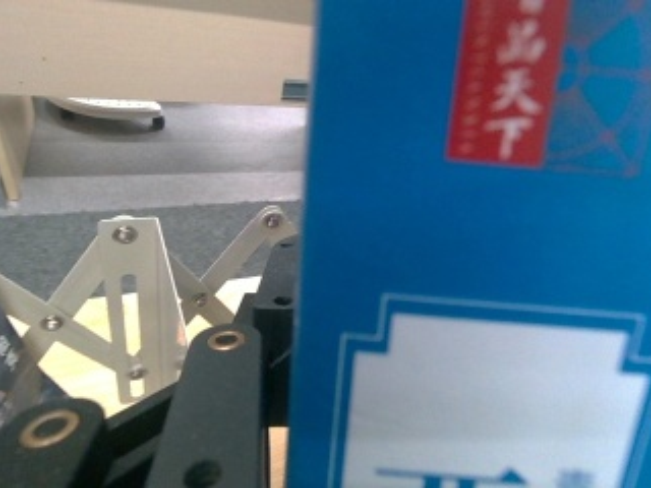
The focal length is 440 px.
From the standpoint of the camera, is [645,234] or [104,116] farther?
[104,116]

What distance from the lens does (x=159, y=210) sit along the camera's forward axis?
1.43 m

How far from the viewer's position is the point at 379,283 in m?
0.06

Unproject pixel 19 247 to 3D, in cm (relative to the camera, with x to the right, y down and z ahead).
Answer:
(-83.0, 0.9, 120.1)

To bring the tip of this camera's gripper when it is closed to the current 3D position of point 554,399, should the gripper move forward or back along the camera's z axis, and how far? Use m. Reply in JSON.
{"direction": "back", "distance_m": 0.057}

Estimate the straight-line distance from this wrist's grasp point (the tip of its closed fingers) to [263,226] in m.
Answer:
0.12

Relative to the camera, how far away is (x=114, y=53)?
116.7 cm

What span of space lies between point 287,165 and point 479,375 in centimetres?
178.4

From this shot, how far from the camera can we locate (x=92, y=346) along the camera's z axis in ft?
0.74

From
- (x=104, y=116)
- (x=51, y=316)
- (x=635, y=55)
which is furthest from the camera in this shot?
(x=104, y=116)

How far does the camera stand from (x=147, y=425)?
2.87 inches

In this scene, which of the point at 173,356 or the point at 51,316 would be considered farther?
the point at 173,356

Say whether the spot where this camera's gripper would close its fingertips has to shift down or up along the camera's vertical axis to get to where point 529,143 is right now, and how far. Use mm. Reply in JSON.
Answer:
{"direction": "up", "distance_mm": 19}

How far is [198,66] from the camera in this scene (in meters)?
1.26

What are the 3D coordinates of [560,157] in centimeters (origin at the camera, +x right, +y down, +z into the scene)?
(2.6, -1.0, 4.8)

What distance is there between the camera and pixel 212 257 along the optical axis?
51.66 inches

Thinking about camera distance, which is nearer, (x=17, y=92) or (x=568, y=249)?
(x=568, y=249)

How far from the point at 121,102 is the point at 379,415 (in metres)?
1.86

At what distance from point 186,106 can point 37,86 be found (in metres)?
0.91

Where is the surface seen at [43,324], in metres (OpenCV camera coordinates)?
(-0.130, 0.037, 0.204)

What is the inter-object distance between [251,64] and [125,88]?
36.1 centimetres

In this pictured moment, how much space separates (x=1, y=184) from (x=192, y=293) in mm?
1361

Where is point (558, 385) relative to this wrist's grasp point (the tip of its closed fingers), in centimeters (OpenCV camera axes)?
(1.8, 1.1, -5.8)

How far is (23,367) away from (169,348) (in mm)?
64

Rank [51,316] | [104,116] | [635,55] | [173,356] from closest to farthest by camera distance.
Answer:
[635,55]
[51,316]
[173,356]
[104,116]

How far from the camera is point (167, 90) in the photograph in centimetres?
127.9

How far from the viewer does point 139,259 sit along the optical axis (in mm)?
201
